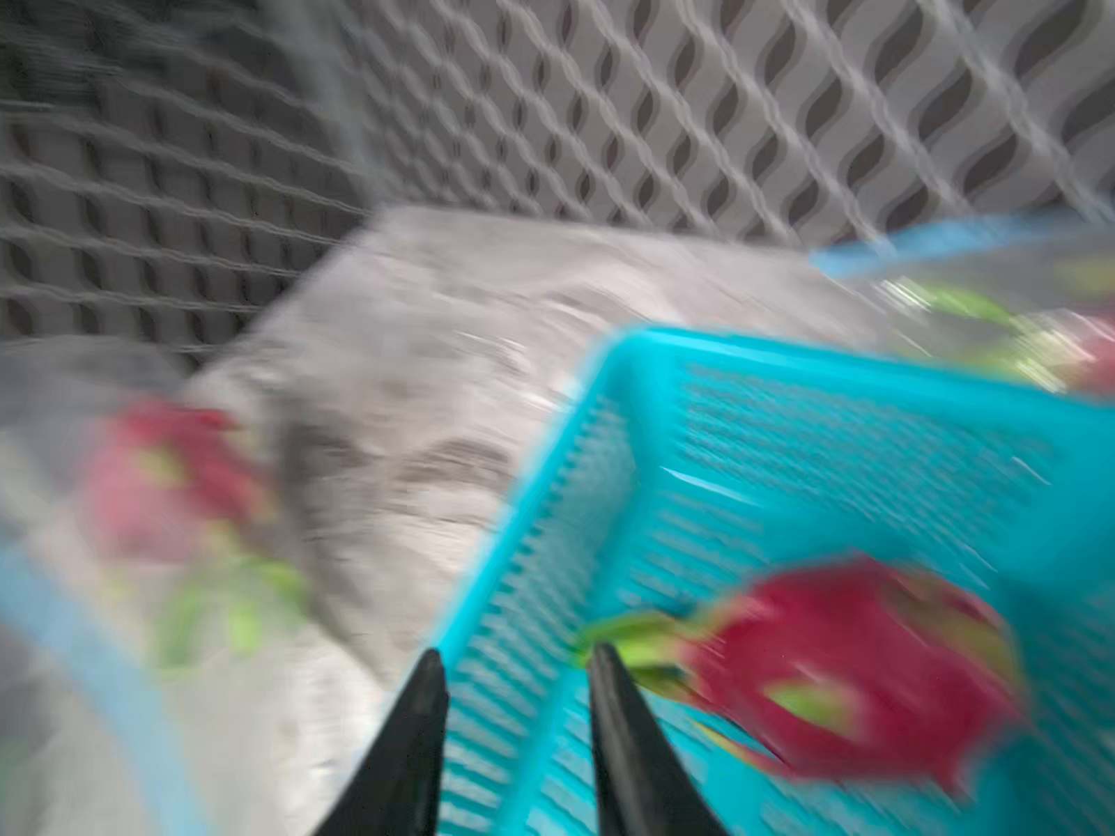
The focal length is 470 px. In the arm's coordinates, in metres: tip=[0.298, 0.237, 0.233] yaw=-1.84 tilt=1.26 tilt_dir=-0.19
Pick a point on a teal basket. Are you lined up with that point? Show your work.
Teal basket: pixel (813, 434)
Going straight down, the gripper lands at: (623, 823)
Error right in the picture ≈ 0.143 m
Error up in the picture ≈ 0.160 m
Picture right, in the arm's axes = (cos(yaw), sin(yaw)) = (cos(-1.84), sin(-1.84)) = (-0.266, -0.964)
Picture up, in the arm's axes = (-sin(yaw), cos(yaw)) = (0.964, -0.266)
Move = error right * picture right + error up * picture up = 0.143 * (-0.266, -0.964) + 0.160 * (0.964, -0.266) = (0.116, -0.180) m
New position = tip + move = (0.298, 0.237) + (0.116, -0.180) = (0.414, 0.057) m
Distance to move = sqrt(0.116^2 + (-0.180)^2) = 0.214 m
Lined up (within 0.02 m)? 0.214 >= 0.02, so no
